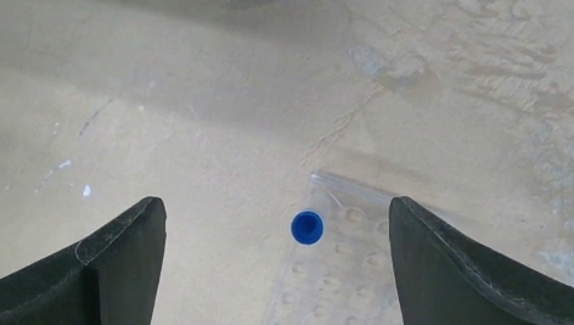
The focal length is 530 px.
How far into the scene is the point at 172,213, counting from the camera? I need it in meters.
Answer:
Approx. 0.314 meters
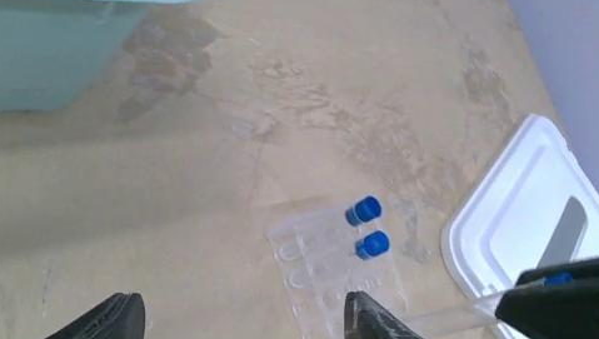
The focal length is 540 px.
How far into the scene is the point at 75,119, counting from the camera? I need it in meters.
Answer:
Approx. 0.308 meters
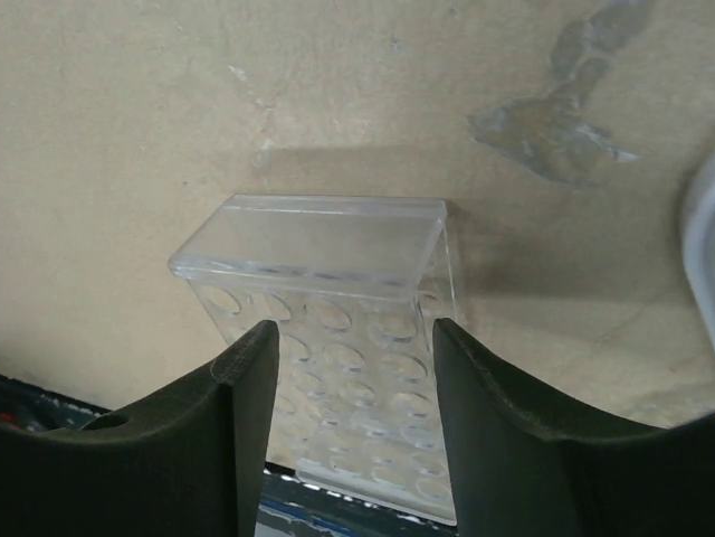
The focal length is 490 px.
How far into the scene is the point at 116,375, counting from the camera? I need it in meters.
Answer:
Approx. 0.327 meters
